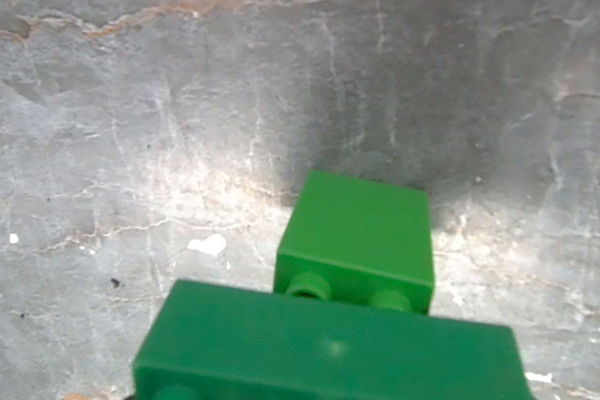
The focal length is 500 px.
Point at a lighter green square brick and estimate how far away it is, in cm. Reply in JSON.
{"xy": [356, 234], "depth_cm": 10.8}
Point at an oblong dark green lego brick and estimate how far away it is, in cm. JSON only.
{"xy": [337, 364], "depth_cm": 8.1}
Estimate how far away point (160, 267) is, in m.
0.152
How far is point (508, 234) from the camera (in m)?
0.131
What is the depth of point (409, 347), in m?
0.084
